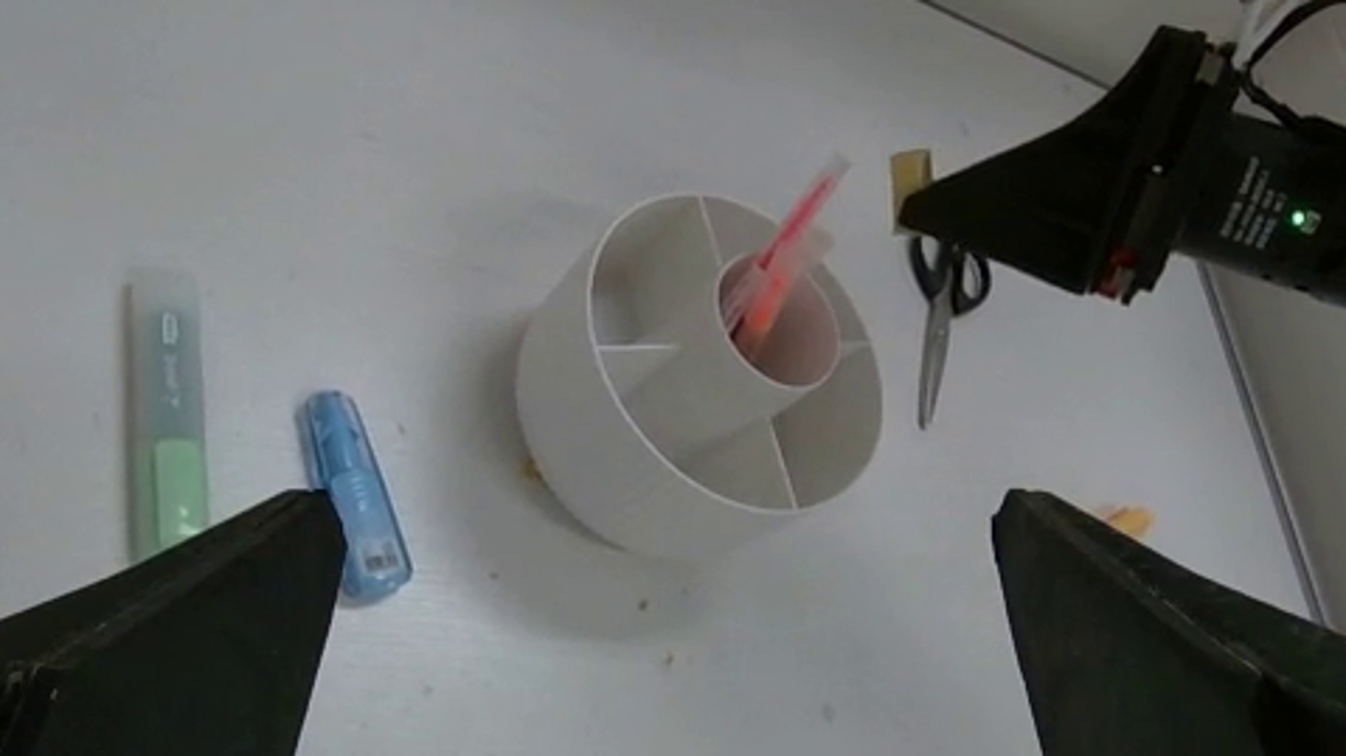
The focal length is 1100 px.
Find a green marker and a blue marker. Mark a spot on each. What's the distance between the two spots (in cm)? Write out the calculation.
Green marker: pixel (161, 293), depth ≈ 42.2 cm
Blue marker: pixel (344, 467), depth ≈ 42.7 cm
Difference across the image ≈ 9.7 cm
Depth difference = 42.7 - 42.2 = 0.5 cm
Straight-line distance = √(difference across the image² + depth difference²) = √(9.7² + 0.5²) = 9.7 cm
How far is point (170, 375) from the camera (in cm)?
40.6
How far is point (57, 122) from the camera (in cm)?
43.3
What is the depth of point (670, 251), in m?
0.494
